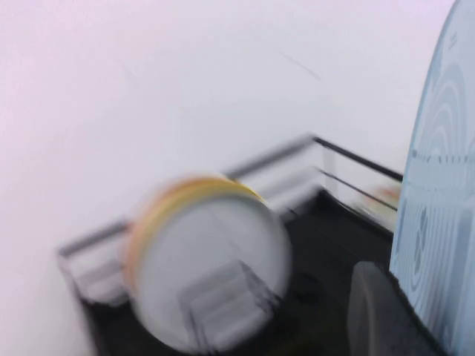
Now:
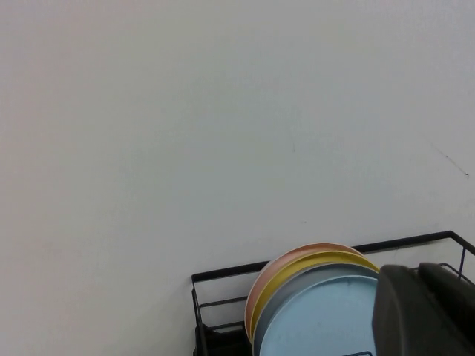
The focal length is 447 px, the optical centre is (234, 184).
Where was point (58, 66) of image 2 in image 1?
out of view
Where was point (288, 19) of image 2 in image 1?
out of view
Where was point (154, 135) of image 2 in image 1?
out of view
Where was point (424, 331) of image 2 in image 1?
on the gripper
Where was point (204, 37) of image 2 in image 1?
out of view
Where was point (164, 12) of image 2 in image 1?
out of view
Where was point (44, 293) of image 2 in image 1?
out of view
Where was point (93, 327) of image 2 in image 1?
out of view
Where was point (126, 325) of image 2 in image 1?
out of view
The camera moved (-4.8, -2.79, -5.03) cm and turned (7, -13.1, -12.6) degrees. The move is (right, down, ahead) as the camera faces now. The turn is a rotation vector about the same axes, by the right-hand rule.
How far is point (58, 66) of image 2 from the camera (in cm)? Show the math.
Match in image 1: out of view, so can't triangulate
Depth by eye ≈ 51.6 cm
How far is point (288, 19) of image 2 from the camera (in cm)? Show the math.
Match in image 1: out of view, so can't triangulate
Depth by eye ≈ 54.4 cm
